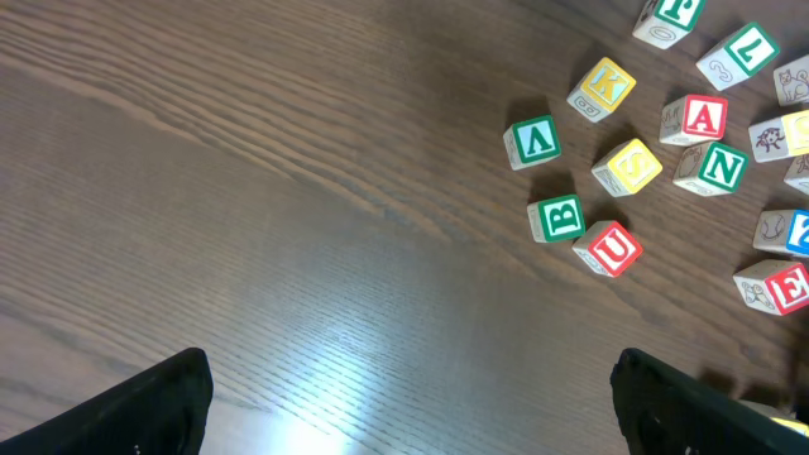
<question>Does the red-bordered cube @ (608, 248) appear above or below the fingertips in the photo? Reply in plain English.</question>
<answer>In the photo, the red-bordered cube @ (608, 248) is above the fingertips.</answer>
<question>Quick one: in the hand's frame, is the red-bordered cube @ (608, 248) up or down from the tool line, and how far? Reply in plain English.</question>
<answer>It's 71 millimetres down in the gripper's frame.</answer>
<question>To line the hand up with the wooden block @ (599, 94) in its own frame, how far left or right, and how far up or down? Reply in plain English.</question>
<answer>Move the gripper 140 millimetres to the right and 29 millimetres up.</answer>
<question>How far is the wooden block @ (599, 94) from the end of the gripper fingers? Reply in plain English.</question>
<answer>approx 278 millimetres</answer>
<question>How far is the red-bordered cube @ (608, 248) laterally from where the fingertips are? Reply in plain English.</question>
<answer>That's 145 millimetres to the right.</answer>
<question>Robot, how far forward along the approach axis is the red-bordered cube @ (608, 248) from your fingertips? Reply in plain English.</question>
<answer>Still 188 millimetres.</answer>
